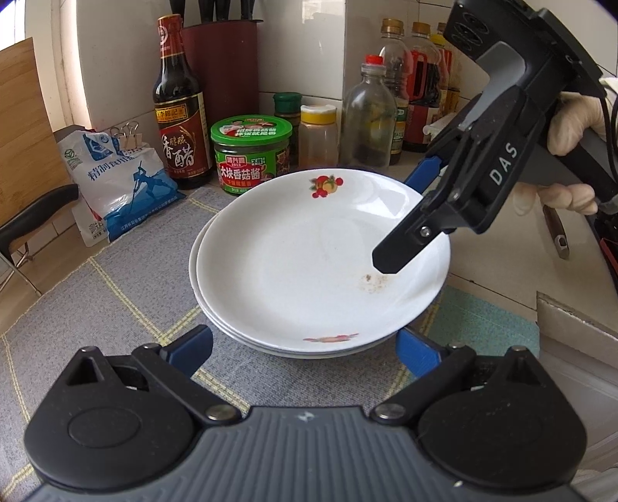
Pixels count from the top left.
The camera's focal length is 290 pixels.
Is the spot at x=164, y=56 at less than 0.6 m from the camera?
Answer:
yes
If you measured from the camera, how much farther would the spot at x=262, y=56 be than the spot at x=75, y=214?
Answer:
around 0.096 m
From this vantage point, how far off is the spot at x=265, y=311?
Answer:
around 0.173 m
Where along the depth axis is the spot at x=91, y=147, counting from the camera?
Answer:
around 0.262 m
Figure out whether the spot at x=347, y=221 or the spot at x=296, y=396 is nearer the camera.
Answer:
the spot at x=296, y=396
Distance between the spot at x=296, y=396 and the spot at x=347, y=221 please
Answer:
around 0.138 m
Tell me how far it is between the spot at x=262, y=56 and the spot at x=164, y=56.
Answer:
around 0.169 m
